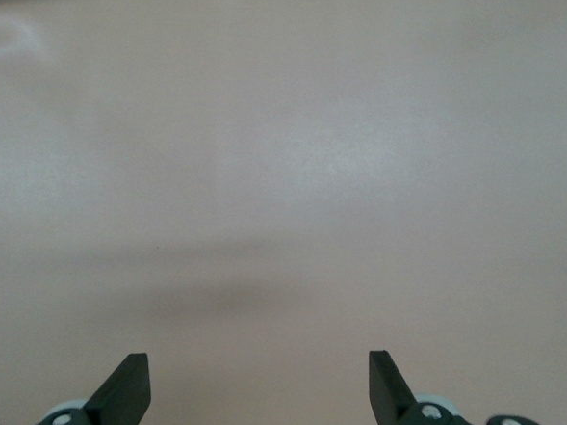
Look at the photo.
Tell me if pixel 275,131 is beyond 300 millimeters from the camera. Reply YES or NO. YES.
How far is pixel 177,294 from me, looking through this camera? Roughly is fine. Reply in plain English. It's about 662 millimeters away.
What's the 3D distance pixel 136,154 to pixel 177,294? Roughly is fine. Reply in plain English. About 256 millimeters apart.
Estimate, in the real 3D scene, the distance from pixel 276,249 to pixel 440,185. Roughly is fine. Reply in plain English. It's about 306 millimeters.
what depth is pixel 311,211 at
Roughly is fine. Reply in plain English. That's 652 millimeters.
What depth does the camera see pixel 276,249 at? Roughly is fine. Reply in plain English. 656 millimeters, roughly.
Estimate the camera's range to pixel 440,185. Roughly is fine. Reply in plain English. The camera is 647 millimeters from pixel 440,185.
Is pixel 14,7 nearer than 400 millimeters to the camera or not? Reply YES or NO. NO.
